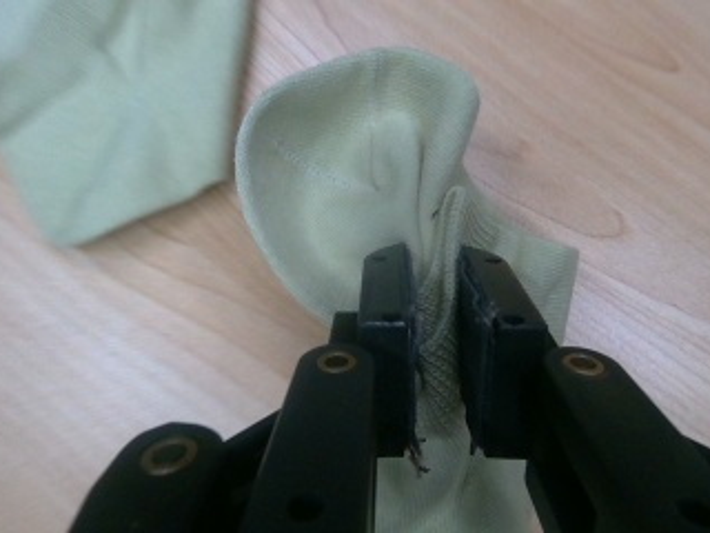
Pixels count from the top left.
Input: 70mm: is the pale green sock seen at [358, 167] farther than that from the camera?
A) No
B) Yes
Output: B
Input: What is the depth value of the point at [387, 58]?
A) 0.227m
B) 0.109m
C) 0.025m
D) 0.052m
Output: B
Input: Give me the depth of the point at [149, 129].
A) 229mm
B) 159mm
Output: B
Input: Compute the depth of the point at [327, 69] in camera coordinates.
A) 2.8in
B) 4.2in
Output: B
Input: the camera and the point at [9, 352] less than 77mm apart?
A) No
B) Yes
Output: A
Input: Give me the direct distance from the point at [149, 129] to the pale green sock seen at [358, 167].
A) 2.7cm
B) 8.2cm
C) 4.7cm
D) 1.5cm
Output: B
